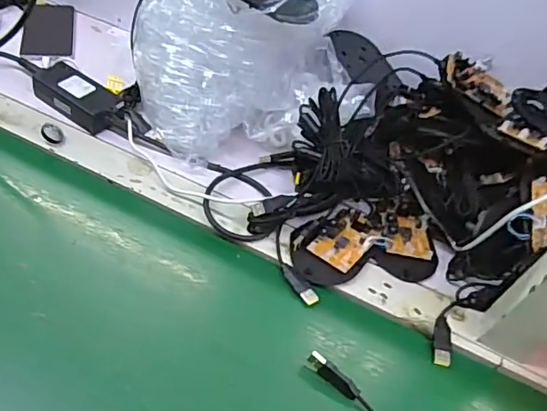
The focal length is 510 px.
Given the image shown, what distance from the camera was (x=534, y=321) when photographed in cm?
46.0

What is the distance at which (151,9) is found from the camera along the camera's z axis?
54.5cm

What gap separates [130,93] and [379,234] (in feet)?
1.09

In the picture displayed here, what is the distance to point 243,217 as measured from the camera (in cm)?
53.9

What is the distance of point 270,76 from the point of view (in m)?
0.58

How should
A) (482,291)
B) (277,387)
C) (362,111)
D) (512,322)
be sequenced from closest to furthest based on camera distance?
(277,387) → (512,322) → (482,291) → (362,111)

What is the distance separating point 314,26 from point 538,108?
0.23 m

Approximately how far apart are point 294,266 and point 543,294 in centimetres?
19.2

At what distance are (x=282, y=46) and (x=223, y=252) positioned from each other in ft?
0.74

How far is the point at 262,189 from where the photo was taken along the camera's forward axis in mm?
593

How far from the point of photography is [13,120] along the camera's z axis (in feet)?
1.85

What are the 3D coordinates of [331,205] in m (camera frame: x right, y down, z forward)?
(0.050, 0.003, 0.546)

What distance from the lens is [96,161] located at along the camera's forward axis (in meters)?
0.56

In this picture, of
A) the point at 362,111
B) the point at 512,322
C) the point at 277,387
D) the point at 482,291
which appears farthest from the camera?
the point at 362,111

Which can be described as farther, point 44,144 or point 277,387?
point 44,144

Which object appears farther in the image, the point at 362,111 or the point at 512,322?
the point at 362,111

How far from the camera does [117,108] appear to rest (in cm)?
57.9

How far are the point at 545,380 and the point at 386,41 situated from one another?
38.7 centimetres

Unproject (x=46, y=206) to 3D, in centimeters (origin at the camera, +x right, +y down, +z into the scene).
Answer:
(-23.6, 0.0, 48.9)

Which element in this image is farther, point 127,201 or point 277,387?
point 127,201

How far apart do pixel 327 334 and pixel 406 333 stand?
0.238ft

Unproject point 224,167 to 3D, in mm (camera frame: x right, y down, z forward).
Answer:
(-62, -42, 587)

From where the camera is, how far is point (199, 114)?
57.1 cm
